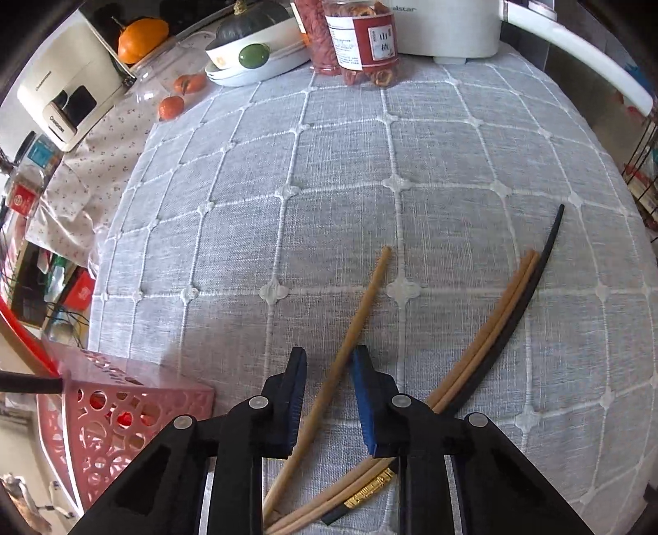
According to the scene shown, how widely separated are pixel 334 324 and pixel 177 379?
105 millimetres

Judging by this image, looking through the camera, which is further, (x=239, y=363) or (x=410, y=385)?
(x=239, y=363)

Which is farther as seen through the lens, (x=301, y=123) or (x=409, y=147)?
(x=301, y=123)

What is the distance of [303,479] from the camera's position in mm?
108

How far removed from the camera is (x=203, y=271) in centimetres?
16.1

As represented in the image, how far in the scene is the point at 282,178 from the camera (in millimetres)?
166

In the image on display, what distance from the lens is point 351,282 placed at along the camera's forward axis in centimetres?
13.5

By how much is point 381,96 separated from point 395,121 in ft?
0.142

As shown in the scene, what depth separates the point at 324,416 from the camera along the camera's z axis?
0.384 feet

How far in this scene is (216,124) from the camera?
21.7 centimetres

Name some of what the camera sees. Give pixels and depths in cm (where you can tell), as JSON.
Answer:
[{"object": "pink perforated holder", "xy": [119, 416]}, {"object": "grey checked tablecloth", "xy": [329, 185], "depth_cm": 15.6}, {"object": "single wooden chopstick", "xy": [358, 325], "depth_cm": 12.6}, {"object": "black chopstick", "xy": [525, 296], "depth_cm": 10.7}]

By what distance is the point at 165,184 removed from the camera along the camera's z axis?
0.207 metres

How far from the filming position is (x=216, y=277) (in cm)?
15.7

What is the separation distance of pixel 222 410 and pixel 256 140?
0.212 m

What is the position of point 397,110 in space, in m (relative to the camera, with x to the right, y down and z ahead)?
(0.054, -0.148, 0.165)

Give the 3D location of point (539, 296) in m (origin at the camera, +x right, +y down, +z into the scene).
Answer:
(0.117, 0.004, 0.107)

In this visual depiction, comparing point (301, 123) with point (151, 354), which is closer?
point (151, 354)

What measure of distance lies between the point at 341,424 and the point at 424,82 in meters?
0.284
